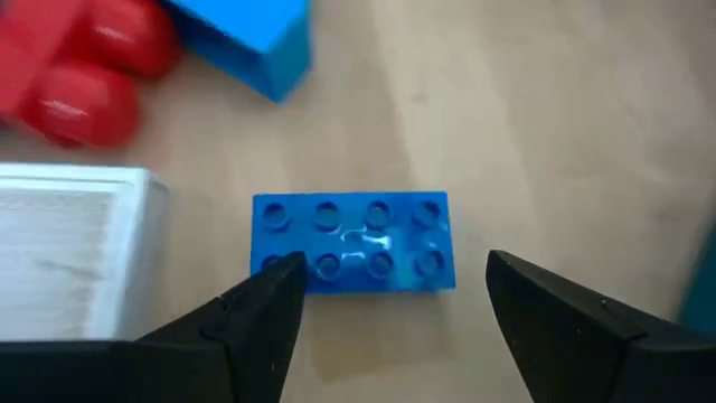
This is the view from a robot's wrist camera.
Estimate where the card pack is relative to the camera in 3D, returning x, y, z in centimetres with axes x forward, y left, z up.
=> (10.4, 8.5, -1.6)
